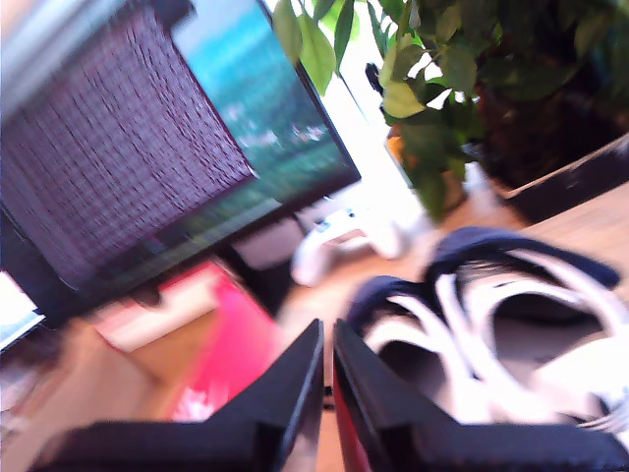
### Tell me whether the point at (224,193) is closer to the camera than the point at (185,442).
Nope

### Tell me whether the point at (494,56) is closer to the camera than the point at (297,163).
Yep

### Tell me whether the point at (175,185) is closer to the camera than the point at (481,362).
Nope

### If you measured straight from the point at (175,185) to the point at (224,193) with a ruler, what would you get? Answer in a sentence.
I get 0.060 m.

